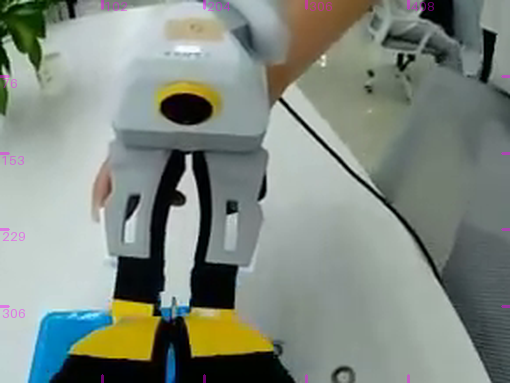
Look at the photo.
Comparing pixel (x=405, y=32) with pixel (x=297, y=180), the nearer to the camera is pixel (x=297, y=180).
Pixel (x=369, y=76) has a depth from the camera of 2.703 m.
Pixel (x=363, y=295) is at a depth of 0.327 m.
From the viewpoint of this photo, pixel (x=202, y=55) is 0.139 m away.
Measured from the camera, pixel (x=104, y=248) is 0.364 m away.
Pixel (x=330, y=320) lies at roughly 0.307 m from the camera.
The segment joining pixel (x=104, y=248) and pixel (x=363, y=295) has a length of 0.266 m.
